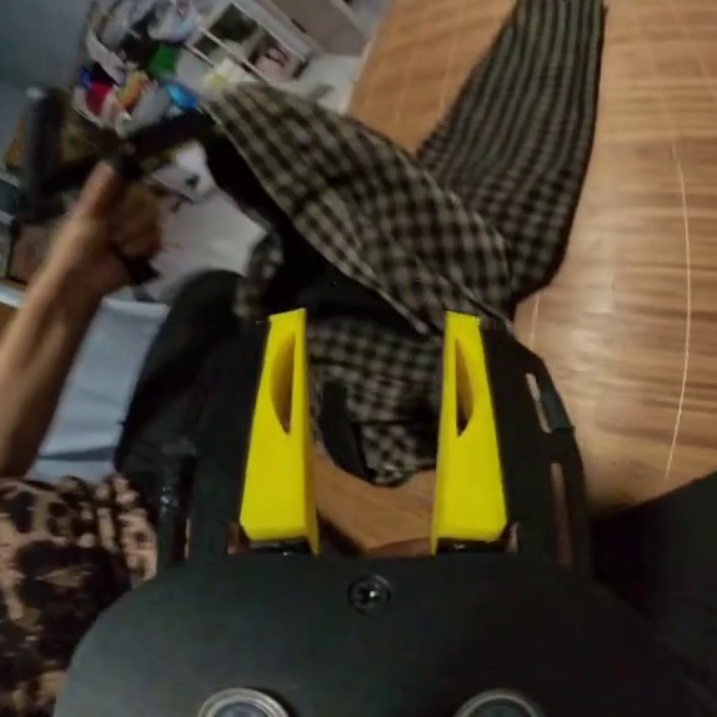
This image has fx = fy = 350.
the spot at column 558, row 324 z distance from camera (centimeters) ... 24.3
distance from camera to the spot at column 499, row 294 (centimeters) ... 25.1
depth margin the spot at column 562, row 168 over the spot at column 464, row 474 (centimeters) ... 17.0
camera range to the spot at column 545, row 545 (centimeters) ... 5.8
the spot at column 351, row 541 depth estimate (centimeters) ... 33.2
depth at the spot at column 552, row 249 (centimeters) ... 24.3
